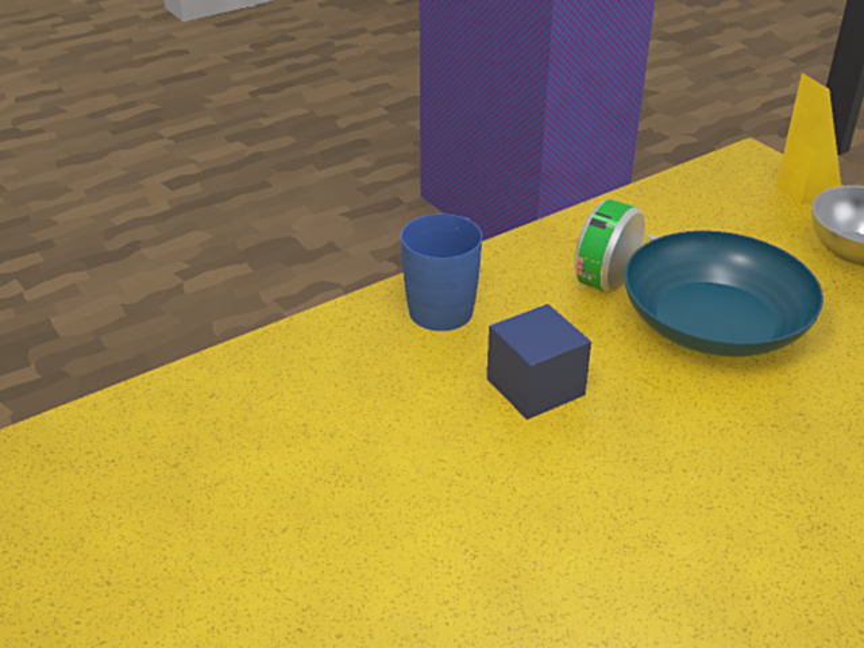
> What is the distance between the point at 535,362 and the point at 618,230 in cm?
approximately 19.0 cm
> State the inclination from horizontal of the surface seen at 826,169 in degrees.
approximately 90°
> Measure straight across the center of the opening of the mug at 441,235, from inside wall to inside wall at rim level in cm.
approximately 7.0 cm
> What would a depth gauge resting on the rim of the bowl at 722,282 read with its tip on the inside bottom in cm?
approximately 3.8 cm
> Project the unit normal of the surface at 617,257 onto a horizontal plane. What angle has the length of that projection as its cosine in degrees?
approximately 1°
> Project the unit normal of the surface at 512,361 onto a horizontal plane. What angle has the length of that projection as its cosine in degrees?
approximately 0°
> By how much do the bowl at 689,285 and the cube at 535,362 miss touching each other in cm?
approximately 7.8 cm
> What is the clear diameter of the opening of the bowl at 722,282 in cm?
approximately 17.0 cm
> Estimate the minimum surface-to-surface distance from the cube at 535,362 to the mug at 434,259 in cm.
approximately 6.8 cm
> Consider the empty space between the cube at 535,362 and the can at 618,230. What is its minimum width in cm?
approximately 9.0 cm
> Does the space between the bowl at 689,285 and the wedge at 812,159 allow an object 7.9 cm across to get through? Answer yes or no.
yes
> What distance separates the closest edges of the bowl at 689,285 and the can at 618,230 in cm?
approximately 0.8 cm
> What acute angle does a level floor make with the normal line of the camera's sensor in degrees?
approximately 38°
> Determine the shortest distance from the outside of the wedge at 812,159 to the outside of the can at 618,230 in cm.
approximately 22.6 cm
